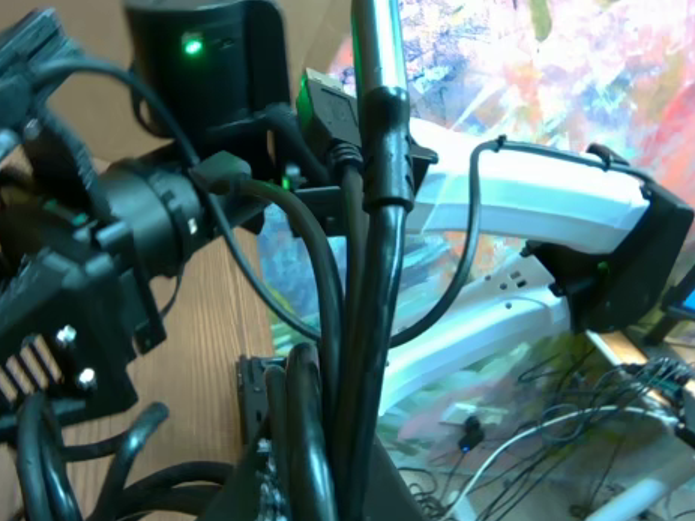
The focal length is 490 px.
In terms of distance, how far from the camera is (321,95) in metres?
0.277

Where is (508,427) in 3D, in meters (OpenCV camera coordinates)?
(0.531, 0.552, 1.637)

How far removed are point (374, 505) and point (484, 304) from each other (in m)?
0.364

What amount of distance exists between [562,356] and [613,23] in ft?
2.970

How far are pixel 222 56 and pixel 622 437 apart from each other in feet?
5.468

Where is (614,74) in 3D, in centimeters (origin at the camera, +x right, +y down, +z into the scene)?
(50.3, -35.2, 93.4)

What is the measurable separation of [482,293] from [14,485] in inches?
16.43

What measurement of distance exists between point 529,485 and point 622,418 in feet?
1.310

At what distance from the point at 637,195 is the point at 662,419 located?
42.58 inches

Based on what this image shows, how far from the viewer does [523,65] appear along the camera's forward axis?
0.886 metres

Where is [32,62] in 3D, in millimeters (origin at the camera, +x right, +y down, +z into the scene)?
(-111, -70, 166)

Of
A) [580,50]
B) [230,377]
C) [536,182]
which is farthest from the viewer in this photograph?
[580,50]

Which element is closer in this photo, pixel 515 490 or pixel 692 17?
pixel 692 17

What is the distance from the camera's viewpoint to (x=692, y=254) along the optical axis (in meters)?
1.267

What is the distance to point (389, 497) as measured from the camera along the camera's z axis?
0.061 metres

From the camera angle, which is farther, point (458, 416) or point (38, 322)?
point (458, 416)

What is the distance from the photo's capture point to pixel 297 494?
69 millimetres

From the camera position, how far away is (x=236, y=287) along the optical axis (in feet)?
2.375

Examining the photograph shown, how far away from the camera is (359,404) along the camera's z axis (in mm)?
78

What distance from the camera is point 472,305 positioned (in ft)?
1.347

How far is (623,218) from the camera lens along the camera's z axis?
348mm

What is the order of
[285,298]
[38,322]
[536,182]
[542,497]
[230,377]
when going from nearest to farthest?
[38,322] → [536,182] → [230,377] → [285,298] → [542,497]

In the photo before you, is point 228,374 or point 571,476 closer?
point 228,374
